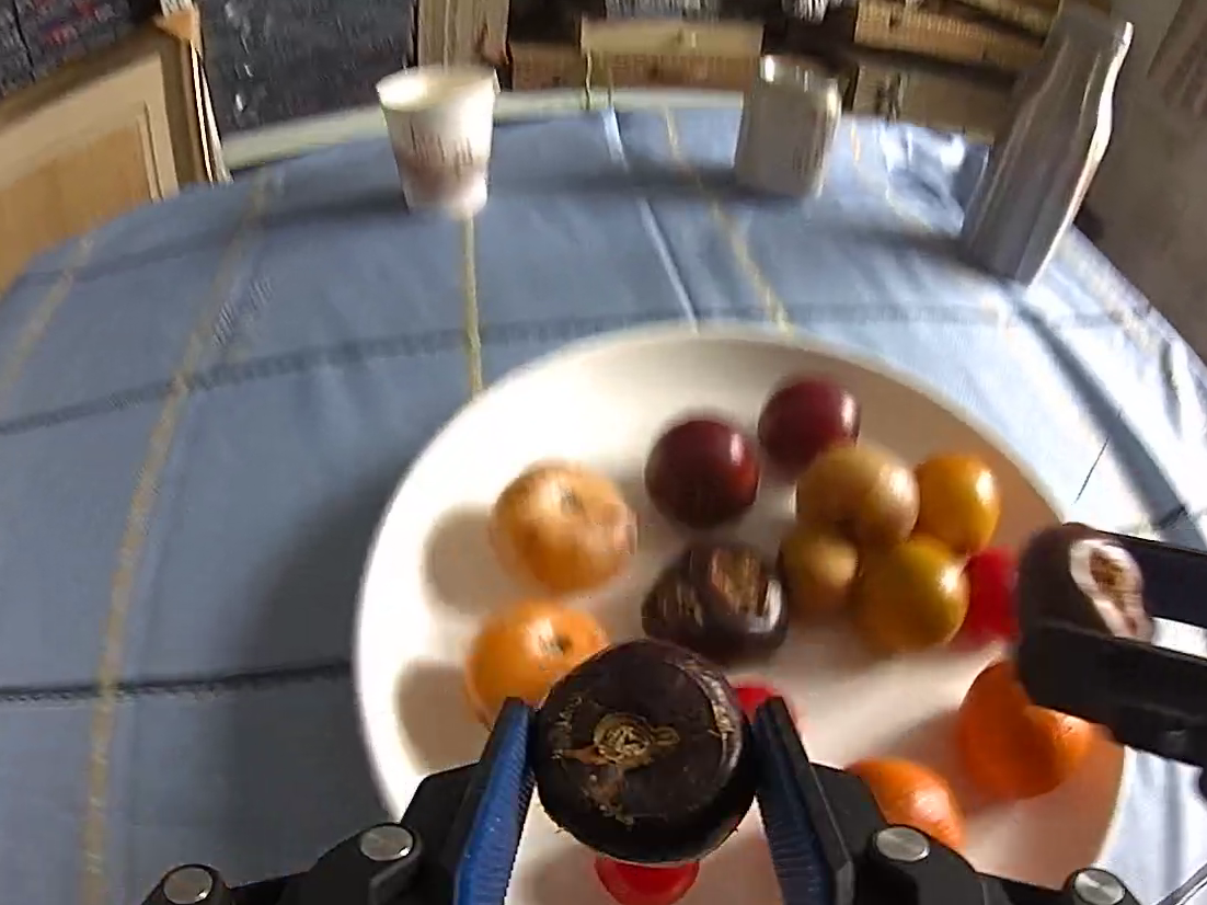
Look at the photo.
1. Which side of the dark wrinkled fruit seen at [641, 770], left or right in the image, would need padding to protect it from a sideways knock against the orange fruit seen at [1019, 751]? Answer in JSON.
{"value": "right"}
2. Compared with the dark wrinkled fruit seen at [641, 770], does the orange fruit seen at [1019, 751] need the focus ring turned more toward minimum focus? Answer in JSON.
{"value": "no"}
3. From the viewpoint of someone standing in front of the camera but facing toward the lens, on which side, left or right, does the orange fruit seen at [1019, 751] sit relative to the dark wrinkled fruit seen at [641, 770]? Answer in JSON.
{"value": "left"}
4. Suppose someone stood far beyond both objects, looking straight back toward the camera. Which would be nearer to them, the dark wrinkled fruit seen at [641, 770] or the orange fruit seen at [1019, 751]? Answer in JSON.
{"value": "the orange fruit"}
